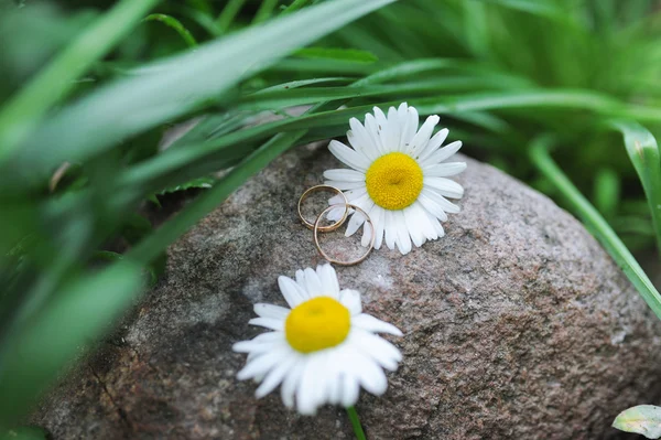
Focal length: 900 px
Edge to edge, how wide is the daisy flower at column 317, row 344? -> 5.2 cm
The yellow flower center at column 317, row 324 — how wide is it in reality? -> 2.1 cm
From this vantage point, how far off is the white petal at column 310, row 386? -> 27.4 cm
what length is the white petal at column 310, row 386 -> 1.8 cm
